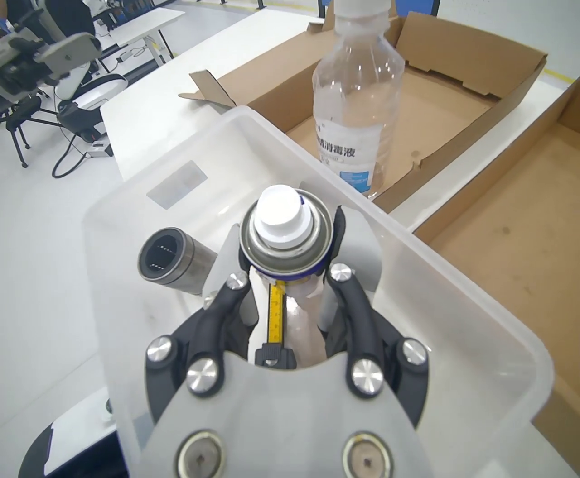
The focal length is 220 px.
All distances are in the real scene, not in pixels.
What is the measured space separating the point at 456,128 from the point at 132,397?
1.360ft

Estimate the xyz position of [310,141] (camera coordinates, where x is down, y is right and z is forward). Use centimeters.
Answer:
(-12.9, 3.1, 31.6)

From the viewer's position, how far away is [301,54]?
0.37 m

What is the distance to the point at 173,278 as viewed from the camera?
18.4 centimetres

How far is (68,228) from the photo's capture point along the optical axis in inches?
58.16

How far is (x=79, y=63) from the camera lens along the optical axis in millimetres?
173

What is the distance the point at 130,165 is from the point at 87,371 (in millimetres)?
1146

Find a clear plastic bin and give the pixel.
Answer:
(216,150)

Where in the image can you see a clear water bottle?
(357, 113)

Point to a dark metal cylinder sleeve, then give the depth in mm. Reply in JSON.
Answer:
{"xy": [169, 255], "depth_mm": 199}

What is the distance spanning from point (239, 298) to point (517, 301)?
232mm

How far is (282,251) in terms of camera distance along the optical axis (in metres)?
0.10

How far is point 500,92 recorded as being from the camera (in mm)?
261

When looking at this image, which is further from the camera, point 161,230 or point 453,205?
point 161,230

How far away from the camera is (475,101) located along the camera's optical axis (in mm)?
284

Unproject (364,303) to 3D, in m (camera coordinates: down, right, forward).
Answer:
(0.026, 0.027, 0.077)

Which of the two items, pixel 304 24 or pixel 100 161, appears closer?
pixel 304 24

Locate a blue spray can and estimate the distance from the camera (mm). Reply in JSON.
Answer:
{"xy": [286, 236], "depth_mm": 91}

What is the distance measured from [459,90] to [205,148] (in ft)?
1.19

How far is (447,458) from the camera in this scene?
137 millimetres

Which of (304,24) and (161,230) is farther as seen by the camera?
(304,24)
